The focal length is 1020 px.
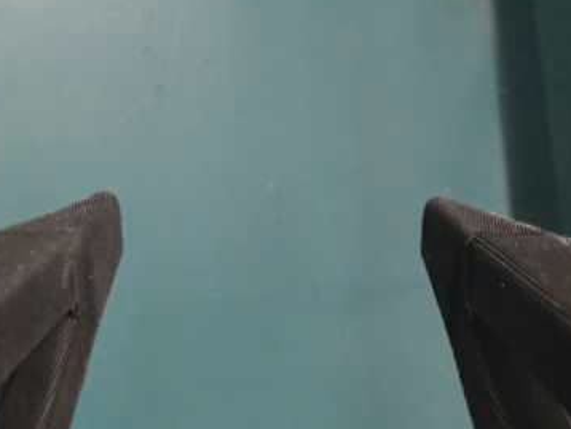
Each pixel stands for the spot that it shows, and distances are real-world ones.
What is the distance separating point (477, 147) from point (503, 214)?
0.071ft

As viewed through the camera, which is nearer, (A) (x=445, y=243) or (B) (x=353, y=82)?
(A) (x=445, y=243)

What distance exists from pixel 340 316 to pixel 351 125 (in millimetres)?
59

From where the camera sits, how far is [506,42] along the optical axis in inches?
12.21

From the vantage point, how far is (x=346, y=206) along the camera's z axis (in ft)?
0.920

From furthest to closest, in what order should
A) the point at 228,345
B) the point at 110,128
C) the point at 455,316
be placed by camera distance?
the point at 110,128
the point at 228,345
the point at 455,316

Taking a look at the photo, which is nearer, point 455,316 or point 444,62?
point 455,316

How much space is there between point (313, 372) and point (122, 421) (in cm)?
4.9

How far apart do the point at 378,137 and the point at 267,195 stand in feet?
0.124

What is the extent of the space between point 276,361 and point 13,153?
9.3cm

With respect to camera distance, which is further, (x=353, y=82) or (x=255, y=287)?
(x=353, y=82)

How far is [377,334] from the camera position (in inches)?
10.43

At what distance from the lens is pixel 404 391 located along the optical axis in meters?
0.259

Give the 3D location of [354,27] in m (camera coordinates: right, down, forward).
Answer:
(0.021, -0.057, 0.308)

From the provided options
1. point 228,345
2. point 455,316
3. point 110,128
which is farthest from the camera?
point 110,128

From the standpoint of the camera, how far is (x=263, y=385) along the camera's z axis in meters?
0.256

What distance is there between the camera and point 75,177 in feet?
0.909

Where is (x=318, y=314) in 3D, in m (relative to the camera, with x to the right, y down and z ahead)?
(0.008, 0.026, 0.266)

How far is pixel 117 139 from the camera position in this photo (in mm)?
284

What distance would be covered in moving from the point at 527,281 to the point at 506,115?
0.188 meters

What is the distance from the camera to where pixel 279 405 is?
254mm

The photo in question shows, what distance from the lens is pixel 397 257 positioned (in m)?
0.275

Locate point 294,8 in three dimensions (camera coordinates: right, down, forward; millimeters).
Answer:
(3, -63, 310)
